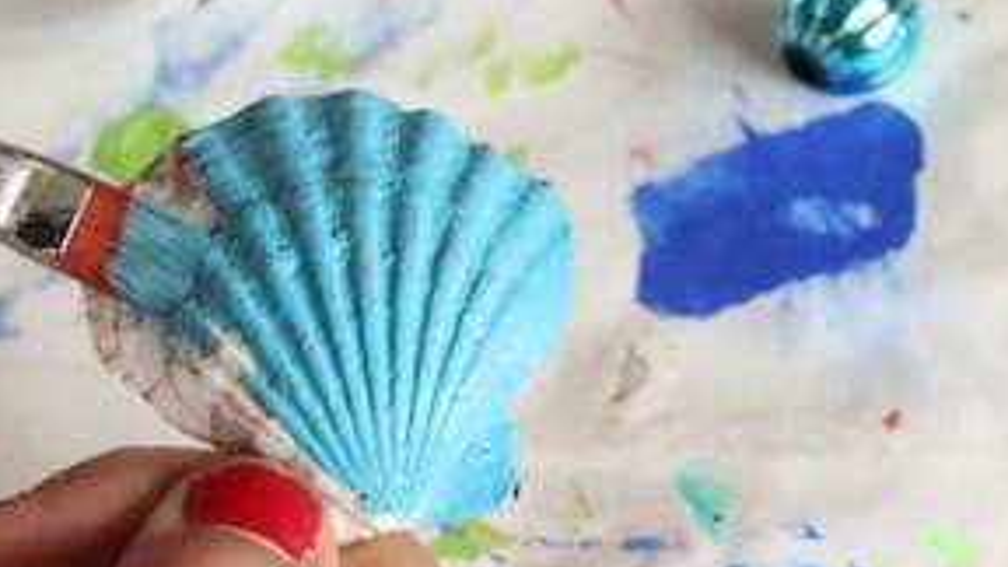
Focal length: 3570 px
Q: Which of the blue metallic bead at (848, 26) and the scallop shell at (355, 302) is the camera farther from?
A: The blue metallic bead.
Q: Tell me the distance between the camera and the spot at pixel (614, 92).
A: 36.3 centimeters.
Q: depth of the spot at pixel (852, 383)
A: 34.1 centimeters.
Q: I want to know how far the blue metallic bead at (848, 26) is from the scallop shell at (355, 302).
A: 8.7 centimeters.
Q: What's the z-distance of the spot at pixel (887, 411) from the camera?
A: 33.9 centimeters.
Q: If I'm looking through this camera, how far away is the spot at pixel (1, 208)?
A: 29.9 centimeters.
